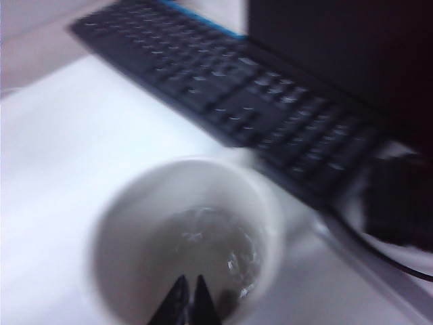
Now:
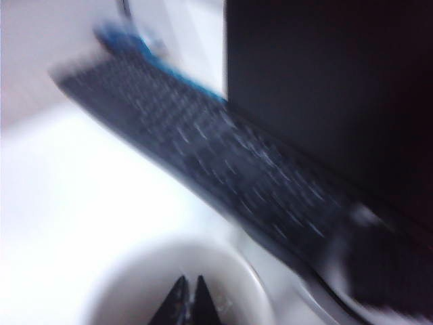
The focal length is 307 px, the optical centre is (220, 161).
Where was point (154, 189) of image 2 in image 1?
[171, 134]
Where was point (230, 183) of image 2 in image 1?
[249, 125]
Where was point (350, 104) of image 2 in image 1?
[384, 19]
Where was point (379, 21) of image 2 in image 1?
out of view
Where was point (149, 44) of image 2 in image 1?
out of view
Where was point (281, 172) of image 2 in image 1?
[303, 113]
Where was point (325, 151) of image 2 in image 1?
[353, 80]
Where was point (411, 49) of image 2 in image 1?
out of view
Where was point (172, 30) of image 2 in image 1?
out of view
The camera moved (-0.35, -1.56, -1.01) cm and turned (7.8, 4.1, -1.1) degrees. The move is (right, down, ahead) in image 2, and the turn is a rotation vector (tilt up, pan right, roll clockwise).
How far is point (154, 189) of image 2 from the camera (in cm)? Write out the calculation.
Same point in image 1: (171, 134)
Lens distortion: small
Corrected for the turn = (171, 134) rotated by (-7.8, -4.1, 1.1) degrees = (148, 175)
Disparity in y = 175 - 189 = -14 px
Pixels from centre = 175 - 161 = 14 px
Depth = (focal length * move down - pixels from centre * move ahead) / disparity = (307 * (-1.56) - 14 * (-1.01)) / (-14) = (-478.92 - (-14.14)) / (-14) = -464.78 / (-14) = 33.2 cm
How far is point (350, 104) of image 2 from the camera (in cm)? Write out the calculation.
Same point in image 1: (384, 19)
Lens distortion: small
Corrected for the turn = (384, 19) rotated by (-7.8, -4.1, 1.1) degrees = (352, 73)
Disparity in y = 73 - 104 = -31 px
Pixels from centre = 73 - 161 = -88 px
Depth = (focal length * move down - pixels from centre * move ahead) / disparity = (307 * (-1.56) - (-88) * (-1.01)) / (-31) = (-478.92 - 88.88) / (-31) = -567.8 / (-31) = 18.3 cm
